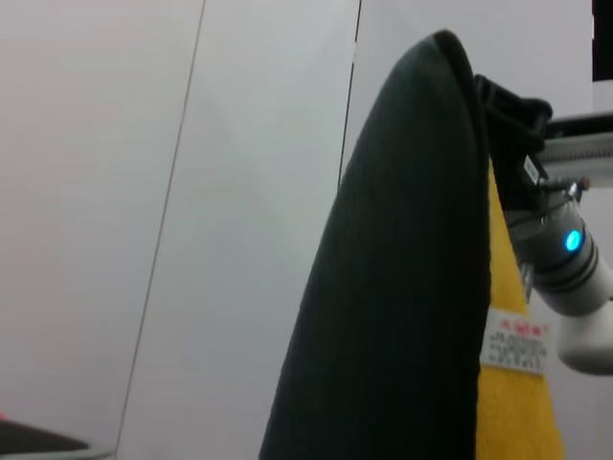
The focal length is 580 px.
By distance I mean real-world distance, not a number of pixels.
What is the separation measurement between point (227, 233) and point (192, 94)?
17.8cm

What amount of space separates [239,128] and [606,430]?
634 mm

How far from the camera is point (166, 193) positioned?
64.9 cm

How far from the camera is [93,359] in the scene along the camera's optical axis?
1.815 ft

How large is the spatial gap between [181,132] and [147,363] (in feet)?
0.86

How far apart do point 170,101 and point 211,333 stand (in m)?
0.28

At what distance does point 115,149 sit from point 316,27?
550 mm

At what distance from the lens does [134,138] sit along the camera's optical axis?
0.61 metres

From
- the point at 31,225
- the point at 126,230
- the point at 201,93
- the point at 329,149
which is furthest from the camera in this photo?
the point at 329,149

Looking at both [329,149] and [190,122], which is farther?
[329,149]

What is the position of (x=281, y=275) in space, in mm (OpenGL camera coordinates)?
(-28, -64, -869)

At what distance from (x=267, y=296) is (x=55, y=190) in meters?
0.38

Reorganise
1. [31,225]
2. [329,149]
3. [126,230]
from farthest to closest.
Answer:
[329,149]
[126,230]
[31,225]

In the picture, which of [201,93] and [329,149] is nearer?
[201,93]

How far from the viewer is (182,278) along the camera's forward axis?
66.9cm

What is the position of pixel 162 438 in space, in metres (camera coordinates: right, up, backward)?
(-0.149, -0.223, -0.636)

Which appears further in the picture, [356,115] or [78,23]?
[356,115]

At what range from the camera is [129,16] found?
24.02 inches

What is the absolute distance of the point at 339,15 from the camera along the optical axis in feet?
3.63

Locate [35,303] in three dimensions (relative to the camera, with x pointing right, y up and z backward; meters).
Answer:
(-0.224, -0.060, -0.499)

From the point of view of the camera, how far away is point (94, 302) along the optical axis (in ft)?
1.82

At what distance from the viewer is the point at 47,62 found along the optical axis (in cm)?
51.6

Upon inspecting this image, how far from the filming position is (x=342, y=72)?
110.8 centimetres
